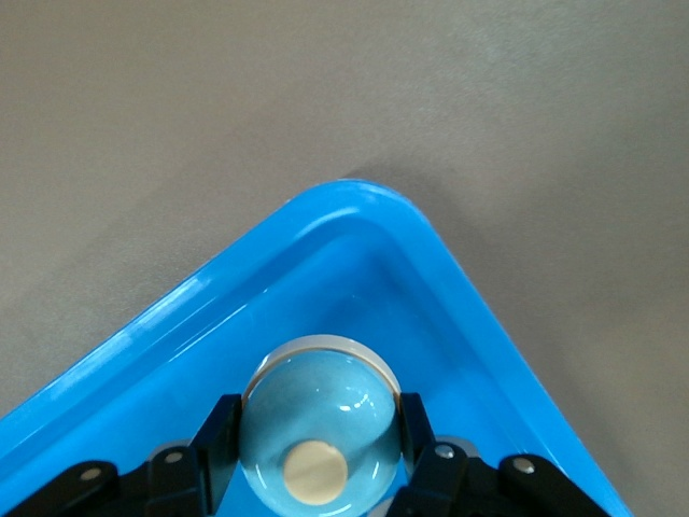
Straight-line distance, the spot at x=308, y=82 to the blue bell located at x=320, y=415? Approximately 137 mm.
Please compare the spot at x=194, y=168 and the blue bell located at x=320, y=415 and say which is nearer to the camera. The blue bell located at x=320, y=415.
In this picture, how far from the camera is the spot at x=516, y=191? Approximately 188 mm.
The spot at x=195, y=388: less than 100 mm from camera? No.
Ranking the spot at x=240, y=477 and the spot at x=308, y=82 by distance from the camera, which comes out farther? The spot at x=240, y=477.
